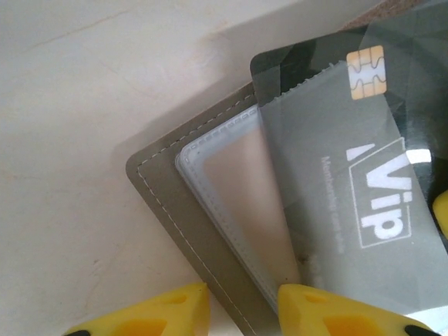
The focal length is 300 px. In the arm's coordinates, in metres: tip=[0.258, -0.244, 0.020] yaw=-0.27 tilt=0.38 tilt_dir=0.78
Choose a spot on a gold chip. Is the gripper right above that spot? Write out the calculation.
Gold chip: at (364, 71)
Spot straight below the gripper: (247, 297)
Error right in the picture ≈ 0.025 m
Error up in the picture ≈ 0.063 m
Picture right, in the arm's axes = (cos(yaw), sin(yaw)) = (cos(-0.27), sin(-0.27)) = (0.964, -0.267)
Picture up, in the arm's axes = (-sin(yaw), cos(yaw)) = (0.267, 0.964)
Move = error right × picture right + error up × picture up = 0.025 × (0.964, -0.267) + 0.063 × (0.267, 0.964) = (0.041, 0.054) m
Goal = tip + move = (0.258, -0.244) + (0.041, 0.054) = (0.299, -0.190) m
Length of the move = √(0.041² + 0.054²) = 0.068 m
Lined up (within 0.02 m)? 0.068 ≥ 0.02, so no
